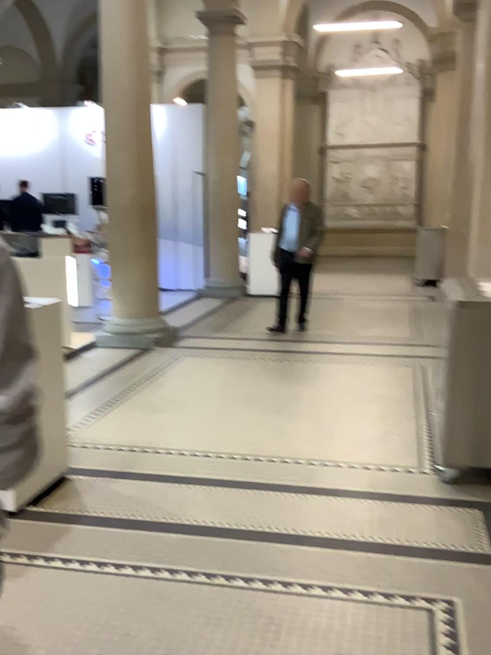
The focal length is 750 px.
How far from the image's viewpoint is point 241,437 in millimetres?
4853

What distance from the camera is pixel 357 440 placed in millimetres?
4776

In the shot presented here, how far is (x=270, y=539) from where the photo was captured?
3.41m

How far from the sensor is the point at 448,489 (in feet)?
13.1

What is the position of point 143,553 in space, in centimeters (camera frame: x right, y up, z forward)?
(-45, -100, 325)

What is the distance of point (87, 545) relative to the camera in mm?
3307

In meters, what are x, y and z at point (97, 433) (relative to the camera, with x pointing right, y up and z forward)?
(-0.97, -0.70, 4.90)

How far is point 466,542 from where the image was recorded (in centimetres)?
336

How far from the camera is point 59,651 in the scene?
8.23 feet

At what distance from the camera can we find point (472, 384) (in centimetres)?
388

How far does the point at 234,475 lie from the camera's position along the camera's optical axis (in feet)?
13.8

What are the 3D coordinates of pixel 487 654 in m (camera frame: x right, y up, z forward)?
(0.82, -1.11, 2.50)
